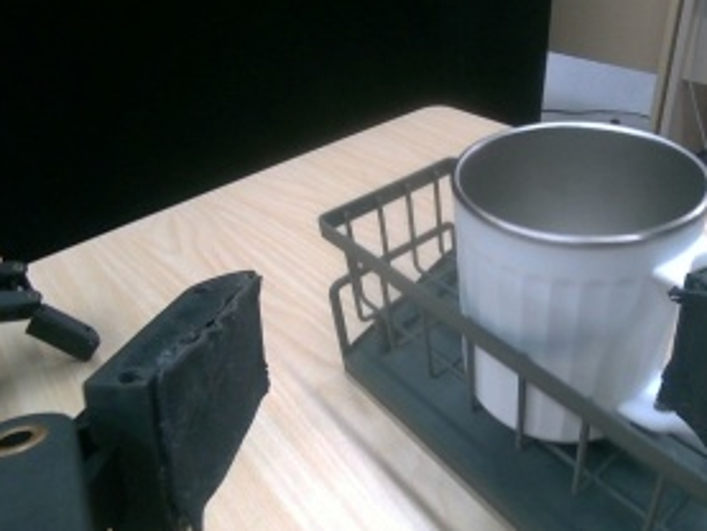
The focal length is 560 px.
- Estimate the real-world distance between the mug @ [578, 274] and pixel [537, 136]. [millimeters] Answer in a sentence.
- The direct distance between the mug @ [578, 274] and pixel [537, 136] works out to 81 mm.
